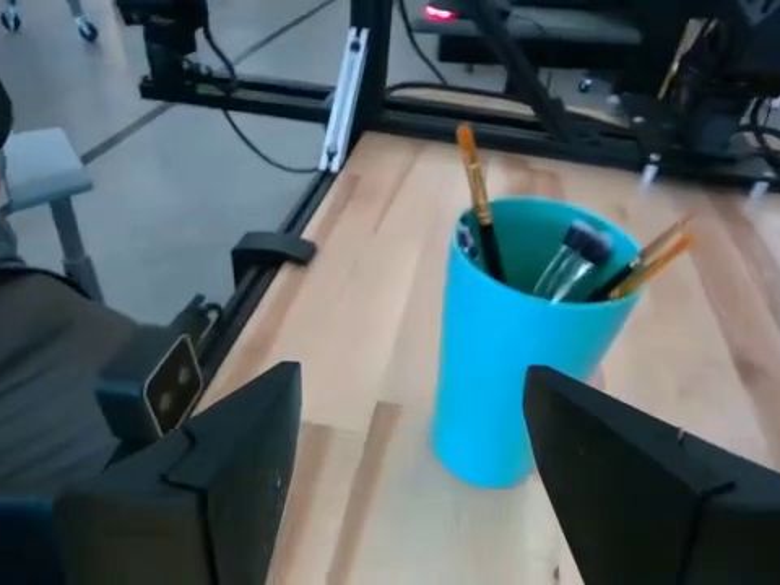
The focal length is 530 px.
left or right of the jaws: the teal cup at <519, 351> right
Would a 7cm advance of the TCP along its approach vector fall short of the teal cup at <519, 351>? Yes.
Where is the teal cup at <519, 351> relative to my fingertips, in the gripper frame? Right by 4.9cm, then down by 3.6cm, then forward by 8.7cm.
